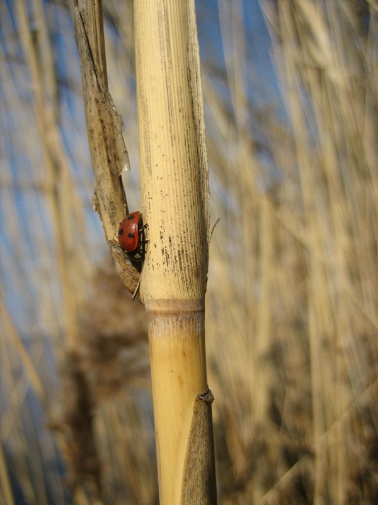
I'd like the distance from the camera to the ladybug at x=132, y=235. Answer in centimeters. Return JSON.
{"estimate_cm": 11.1}
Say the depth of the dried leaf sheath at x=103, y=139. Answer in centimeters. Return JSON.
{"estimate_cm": 11.5}
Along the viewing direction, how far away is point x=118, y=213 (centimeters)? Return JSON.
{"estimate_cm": 11.7}
